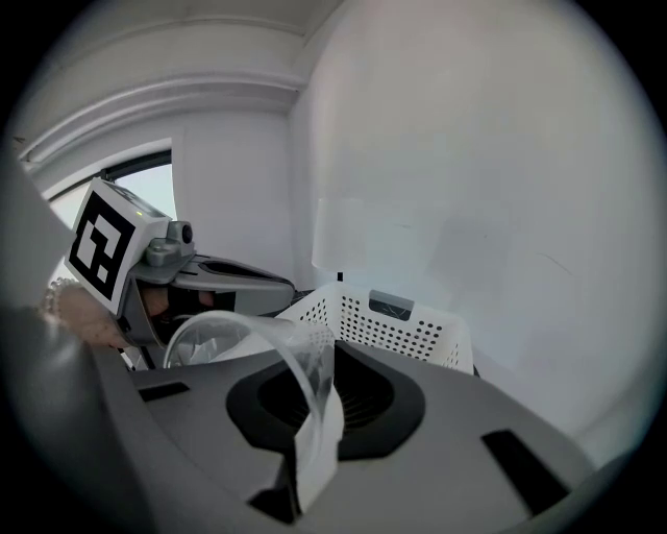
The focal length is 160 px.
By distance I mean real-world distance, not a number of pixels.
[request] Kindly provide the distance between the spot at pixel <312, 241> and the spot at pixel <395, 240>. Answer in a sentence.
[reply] The actual distance between the spot at pixel <312, 241> and the spot at pixel <395, 240> is close to 77.2 cm.
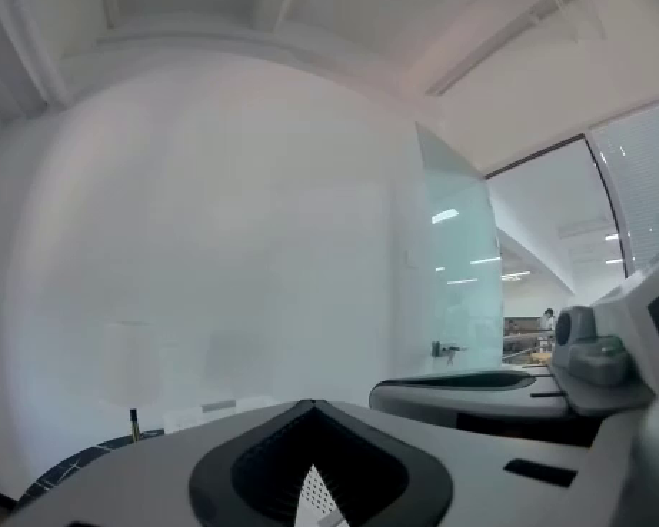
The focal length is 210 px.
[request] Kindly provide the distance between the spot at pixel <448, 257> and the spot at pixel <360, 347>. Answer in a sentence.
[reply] The actual distance between the spot at pixel <448, 257> and the spot at pixel <360, 347> is close to 72.4 cm.
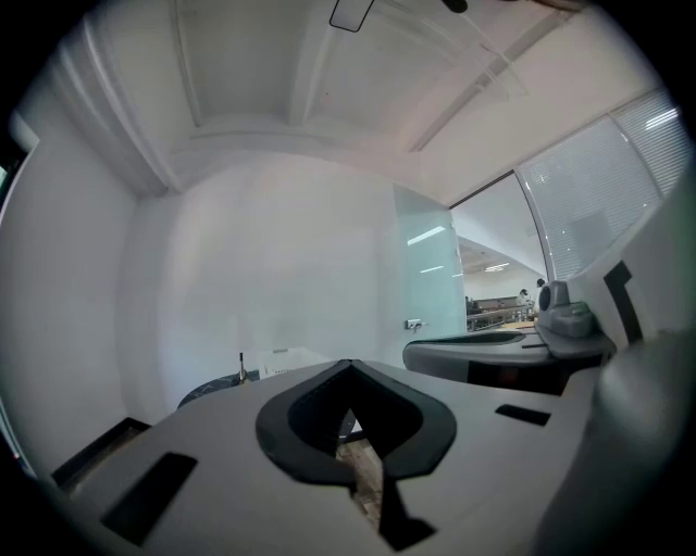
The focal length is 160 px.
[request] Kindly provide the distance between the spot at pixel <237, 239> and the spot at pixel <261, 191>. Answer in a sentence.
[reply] The actual distance between the spot at pixel <237, 239> and the spot at pixel <261, 191> is close to 44.9 cm.
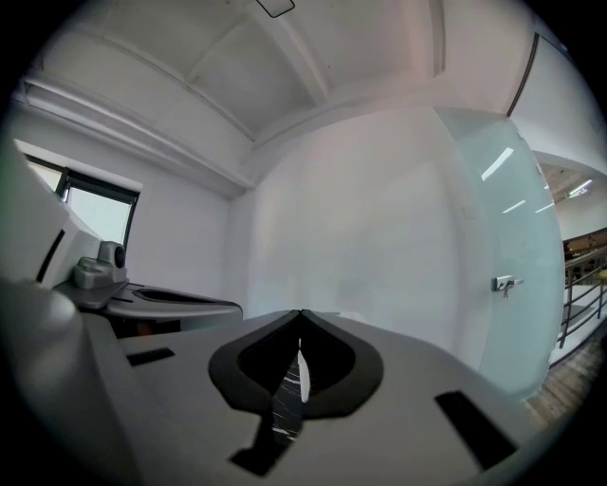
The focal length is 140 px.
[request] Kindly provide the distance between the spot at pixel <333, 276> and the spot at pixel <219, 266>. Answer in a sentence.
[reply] The actual distance between the spot at pixel <333, 276> and the spot at pixel <219, 266> is close to 143.6 cm.
